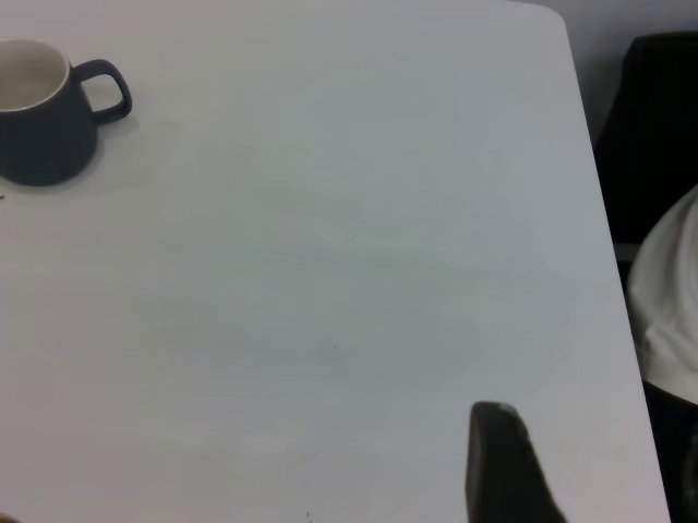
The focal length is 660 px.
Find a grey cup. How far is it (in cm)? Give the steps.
Position in the image: (37, 120)
Endpoints: (65, 57), (65, 180)
Size in the image = 180 − 57 = 123 px
True size ≈ 10.0 cm
Distance from the camera = focal length × true size / size in the image = 660 × 10.0 / 123 = 53.7 cm
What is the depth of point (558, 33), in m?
0.714
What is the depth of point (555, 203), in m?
0.593
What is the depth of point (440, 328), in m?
0.519
